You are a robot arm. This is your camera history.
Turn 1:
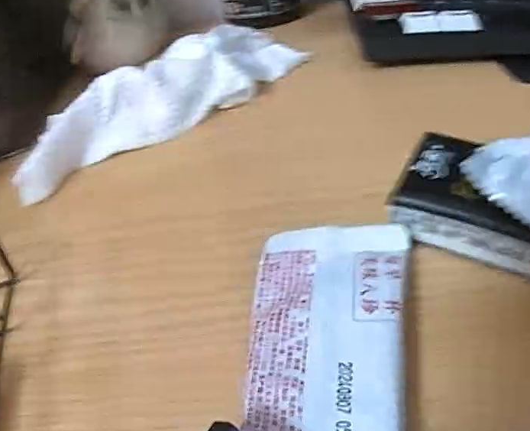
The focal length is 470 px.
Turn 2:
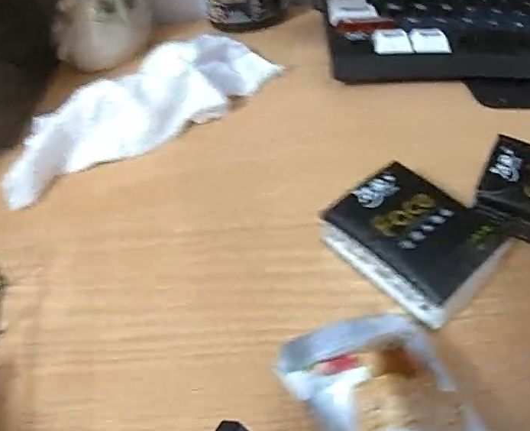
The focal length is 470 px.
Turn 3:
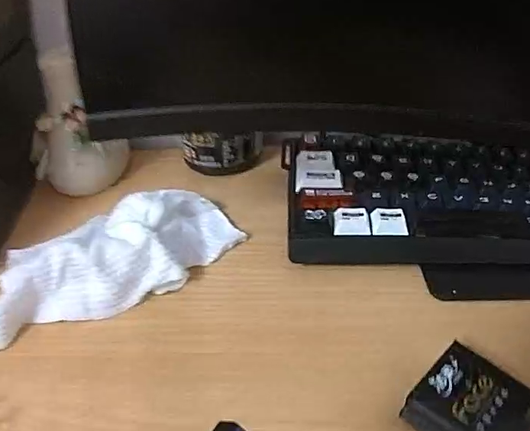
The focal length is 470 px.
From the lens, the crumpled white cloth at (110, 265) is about twenty-six centimetres away.
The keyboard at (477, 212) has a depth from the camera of twenty-nine centimetres.
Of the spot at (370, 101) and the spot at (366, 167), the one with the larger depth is the spot at (366, 167).
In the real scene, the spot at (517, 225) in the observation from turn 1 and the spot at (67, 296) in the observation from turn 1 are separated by seventeen centimetres, point to point.
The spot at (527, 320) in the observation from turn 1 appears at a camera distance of thirteen centimetres.
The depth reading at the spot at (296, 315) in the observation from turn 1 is fourteen centimetres.
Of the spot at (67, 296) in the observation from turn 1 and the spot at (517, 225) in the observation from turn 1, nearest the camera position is the spot at (517, 225) in the observation from turn 1.
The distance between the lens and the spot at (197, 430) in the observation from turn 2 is fifteen centimetres.
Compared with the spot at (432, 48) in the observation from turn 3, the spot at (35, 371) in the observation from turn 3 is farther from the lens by four centimetres.
